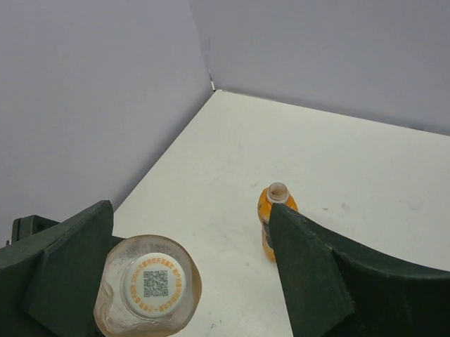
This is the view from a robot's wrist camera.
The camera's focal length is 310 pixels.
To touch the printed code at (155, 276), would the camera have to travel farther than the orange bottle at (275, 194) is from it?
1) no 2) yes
1
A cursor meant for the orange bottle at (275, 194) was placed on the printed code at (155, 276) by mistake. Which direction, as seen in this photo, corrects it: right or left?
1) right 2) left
1
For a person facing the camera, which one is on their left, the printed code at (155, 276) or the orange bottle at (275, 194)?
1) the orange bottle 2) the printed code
1
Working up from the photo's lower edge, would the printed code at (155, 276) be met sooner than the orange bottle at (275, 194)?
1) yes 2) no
1
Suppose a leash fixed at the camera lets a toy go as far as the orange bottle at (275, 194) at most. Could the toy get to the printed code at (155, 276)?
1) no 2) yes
2
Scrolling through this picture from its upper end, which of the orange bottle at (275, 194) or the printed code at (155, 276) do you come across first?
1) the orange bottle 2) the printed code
1
